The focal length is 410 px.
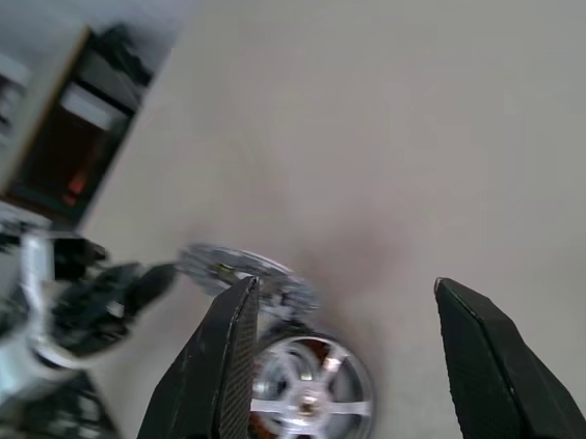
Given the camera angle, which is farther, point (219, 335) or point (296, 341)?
point (296, 341)

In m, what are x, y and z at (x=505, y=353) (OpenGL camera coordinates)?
(0.038, -0.024, -0.073)

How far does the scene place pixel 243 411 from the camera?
80mm

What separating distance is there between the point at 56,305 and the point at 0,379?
9.1cm

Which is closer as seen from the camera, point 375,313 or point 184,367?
point 184,367

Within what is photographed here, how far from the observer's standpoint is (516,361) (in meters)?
0.071

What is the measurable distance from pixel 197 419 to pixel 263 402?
8.90 inches

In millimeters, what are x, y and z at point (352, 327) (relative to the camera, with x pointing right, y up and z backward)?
(41, -74, -281)

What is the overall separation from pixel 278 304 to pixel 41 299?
218 millimetres

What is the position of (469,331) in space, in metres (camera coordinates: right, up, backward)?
(0.036, -0.023, -0.084)

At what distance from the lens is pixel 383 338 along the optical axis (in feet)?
0.866

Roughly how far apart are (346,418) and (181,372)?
0.677 feet

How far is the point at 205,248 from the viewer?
0.240 metres

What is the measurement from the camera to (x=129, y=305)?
36.5 cm

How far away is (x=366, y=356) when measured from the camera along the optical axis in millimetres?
267

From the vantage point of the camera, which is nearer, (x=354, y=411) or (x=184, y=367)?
(x=184, y=367)

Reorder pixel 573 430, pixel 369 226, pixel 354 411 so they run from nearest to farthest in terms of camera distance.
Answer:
pixel 573 430, pixel 354 411, pixel 369 226

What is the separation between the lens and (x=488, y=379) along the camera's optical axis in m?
0.073

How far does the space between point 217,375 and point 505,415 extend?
0.049 meters

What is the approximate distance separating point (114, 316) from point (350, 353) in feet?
0.699

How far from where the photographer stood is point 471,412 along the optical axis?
80 millimetres

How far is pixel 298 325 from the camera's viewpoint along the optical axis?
0.933 feet

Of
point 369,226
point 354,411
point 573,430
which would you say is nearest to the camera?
point 573,430
